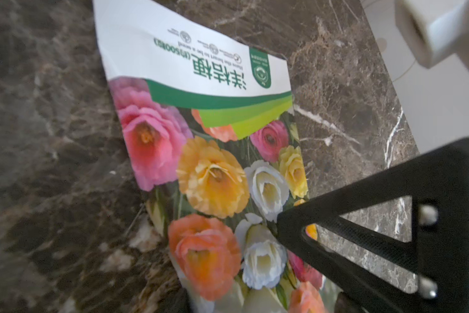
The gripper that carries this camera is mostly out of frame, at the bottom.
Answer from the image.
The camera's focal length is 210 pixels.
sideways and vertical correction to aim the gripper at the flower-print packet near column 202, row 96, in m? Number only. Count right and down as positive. -0.030, -0.076
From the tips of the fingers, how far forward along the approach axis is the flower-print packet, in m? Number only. 0.059
